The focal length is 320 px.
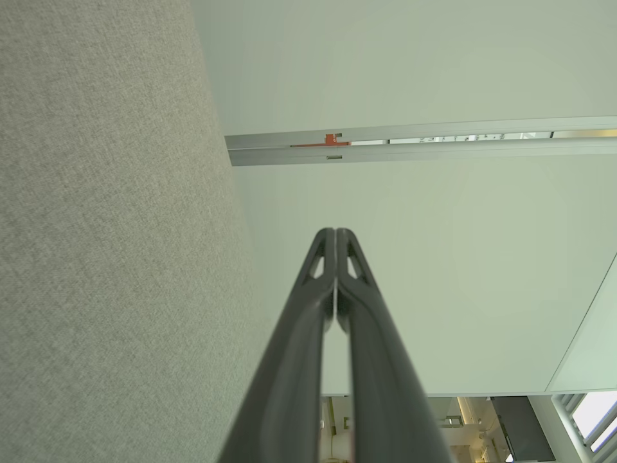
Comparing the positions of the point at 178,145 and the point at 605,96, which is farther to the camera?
the point at 605,96

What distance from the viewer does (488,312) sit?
0.913m

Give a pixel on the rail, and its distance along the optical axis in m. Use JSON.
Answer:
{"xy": [461, 150], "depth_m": 0.663}

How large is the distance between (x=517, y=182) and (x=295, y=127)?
0.525 meters

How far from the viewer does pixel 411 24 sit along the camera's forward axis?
0.545m

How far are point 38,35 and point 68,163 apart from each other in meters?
0.063

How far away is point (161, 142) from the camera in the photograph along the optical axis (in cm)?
24.5

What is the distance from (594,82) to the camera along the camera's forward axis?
1.822 ft

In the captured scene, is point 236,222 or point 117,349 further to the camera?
point 236,222

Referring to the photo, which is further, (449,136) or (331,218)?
(331,218)

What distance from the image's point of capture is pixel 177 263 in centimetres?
26.4

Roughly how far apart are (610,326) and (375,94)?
1.028 m

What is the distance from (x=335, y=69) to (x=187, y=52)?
388 mm

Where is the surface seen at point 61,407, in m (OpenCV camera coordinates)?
(-0.125, 0.090, 0.161)

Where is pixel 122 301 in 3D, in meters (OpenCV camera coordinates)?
(-0.117, 0.044, 0.203)

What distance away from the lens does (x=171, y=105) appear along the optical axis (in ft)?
0.850

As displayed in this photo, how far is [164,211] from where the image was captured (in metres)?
0.247

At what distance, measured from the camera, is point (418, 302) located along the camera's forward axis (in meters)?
0.920
